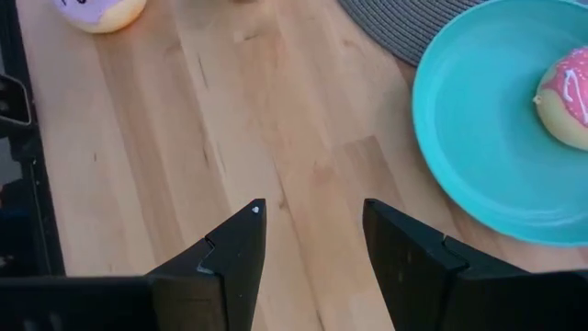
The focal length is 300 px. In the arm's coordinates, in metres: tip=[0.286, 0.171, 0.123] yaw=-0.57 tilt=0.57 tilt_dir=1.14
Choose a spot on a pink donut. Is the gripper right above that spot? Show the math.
Pink donut: pixel (569, 92)
Going straight down, the gripper lands at: (321, 221)
Offset right in the picture ~ 0.184 m
Offset up in the picture ~ 0.093 m
Picture right, in the arm's axes = (cos(yaw), sin(yaw)) = (cos(-0.57), sin(-0.57)) = (0.842, -0.540)
Picture up, in the arm's axes = (-sin(yaw), cos(yaw)) = (0.540, 0.842)
Move = offset right * picture right + offset up * picture up = 0.184 * (0.842, -0.540) + 0.093 * (0.540, 0.842) = (0.205, -0.021) m
New position = tip + move = (0.286, 0.171) + (0.205, -0.021) = (0.491, 0.150) m
Length of the move = sqrt(0.205**2 + (-0.021)**2) = 0.206 m
Lined up (within 0.02 m)? 0.206 >= 0.02, so no
